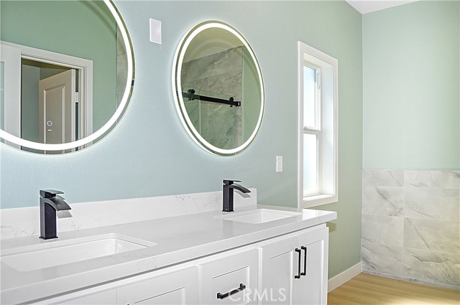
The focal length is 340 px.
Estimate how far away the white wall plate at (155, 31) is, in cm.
170.6
